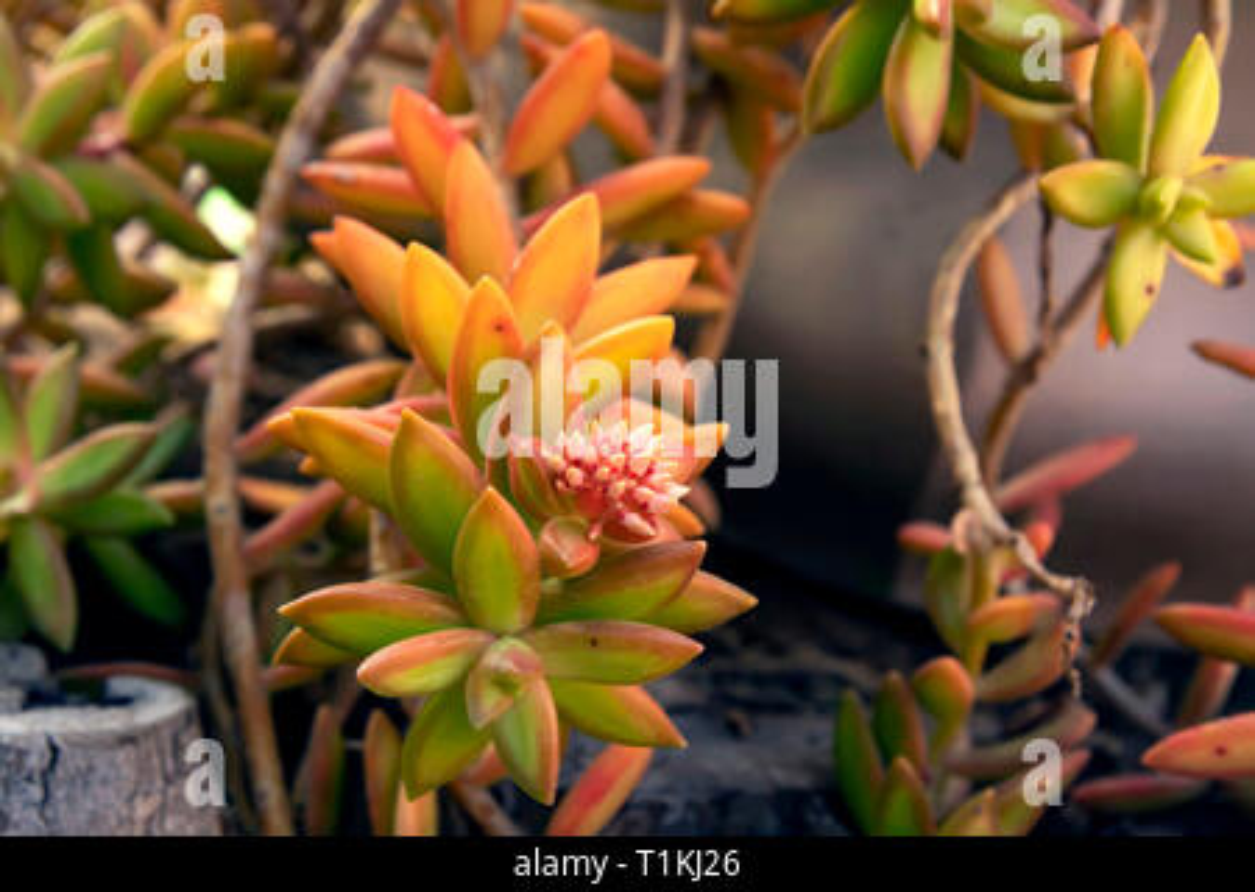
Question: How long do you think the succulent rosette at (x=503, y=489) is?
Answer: Roughly 120 mm.

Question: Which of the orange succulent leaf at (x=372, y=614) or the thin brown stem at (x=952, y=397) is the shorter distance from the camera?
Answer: The orange succulent leaf sits closer.

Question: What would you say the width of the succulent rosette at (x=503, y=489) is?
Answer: Close to 78 mm.

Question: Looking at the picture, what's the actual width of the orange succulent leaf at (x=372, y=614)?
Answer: Around 11 mm, I'd say.

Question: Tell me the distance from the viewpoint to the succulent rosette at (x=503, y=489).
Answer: Close to 347 mm.

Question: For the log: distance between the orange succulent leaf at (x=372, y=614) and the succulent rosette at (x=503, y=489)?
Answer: 31 mm

